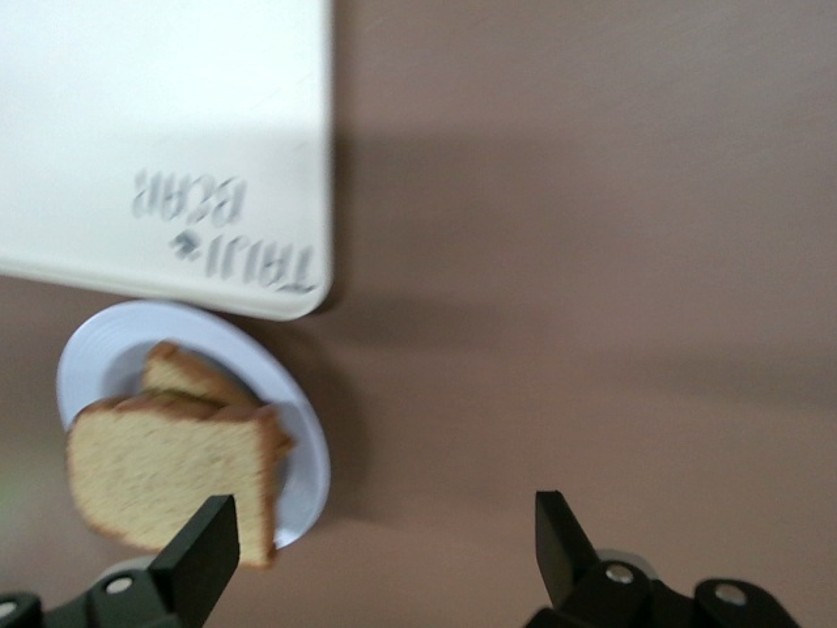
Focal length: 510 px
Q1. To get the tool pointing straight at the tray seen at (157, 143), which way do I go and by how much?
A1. left 15.6 cm; up 15.1 cm

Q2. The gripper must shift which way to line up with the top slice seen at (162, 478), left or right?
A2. left

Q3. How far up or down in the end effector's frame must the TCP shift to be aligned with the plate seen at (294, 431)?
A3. down 3.9 cm

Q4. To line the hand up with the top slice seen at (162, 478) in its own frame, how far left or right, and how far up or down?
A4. left 16.1 cm; down 6.9 cm

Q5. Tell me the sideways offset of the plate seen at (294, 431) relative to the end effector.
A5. left 7.3 cm

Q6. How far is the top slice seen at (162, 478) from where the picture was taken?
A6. 33.7 cm

